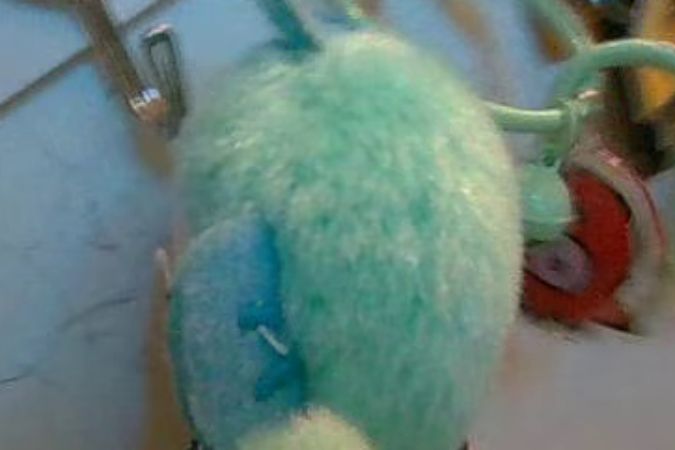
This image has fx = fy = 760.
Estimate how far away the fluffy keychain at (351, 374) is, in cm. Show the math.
Real size ≈ 3.0 cm
Endpoints: (171, 315), (472, 414)
Size in the image = sqrt((472 - 171)^2 + (414 - 315)^2) = 317 px
Depth = focal length * real size / size in the image = 760 * 3.0 / 317 = 7.2 cm
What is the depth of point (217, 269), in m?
0.069
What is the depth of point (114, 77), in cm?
10.4
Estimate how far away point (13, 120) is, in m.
0.103
